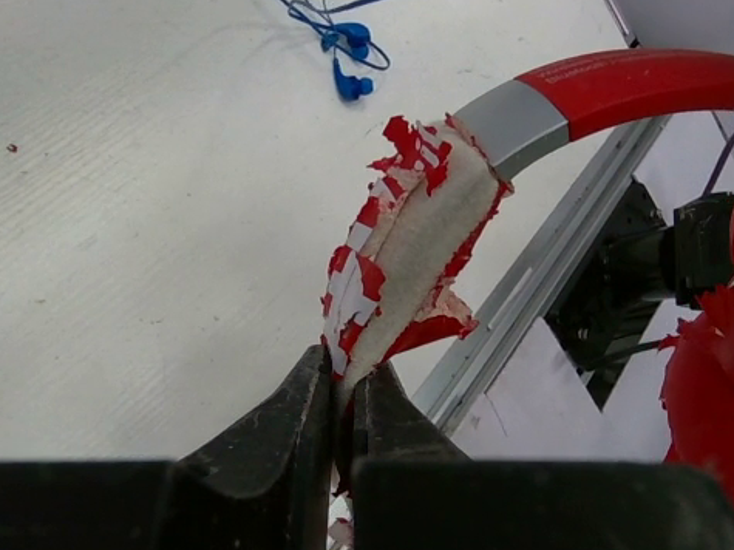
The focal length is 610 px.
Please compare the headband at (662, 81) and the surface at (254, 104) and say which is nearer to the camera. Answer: The headband at (662, 81).
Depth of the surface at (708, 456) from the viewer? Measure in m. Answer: 0.167 m.
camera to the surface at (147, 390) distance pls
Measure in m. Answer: 0.319 m.
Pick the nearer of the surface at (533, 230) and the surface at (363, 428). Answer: The surface at (363, 428).
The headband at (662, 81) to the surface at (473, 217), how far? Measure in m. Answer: 0.040 m.
